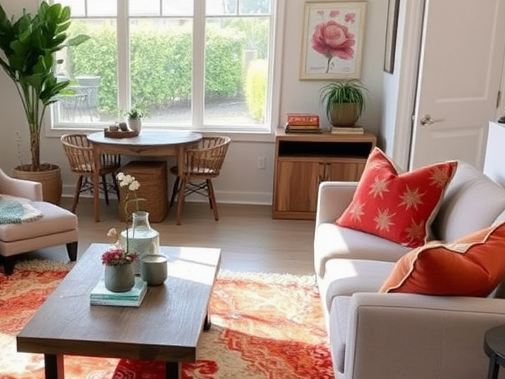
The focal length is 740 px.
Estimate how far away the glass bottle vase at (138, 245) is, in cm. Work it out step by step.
Edge pixels: (145, 211), (138, 274)
Actual span ≈ 31.5 cm
Span in the image = √((145 − 138)² + (274 − 211)²) = 63 px
Distance from the camera = focal length × actual span ÷ span in the image = 740 × 31.5 ÷ 63 = 370.0 cm
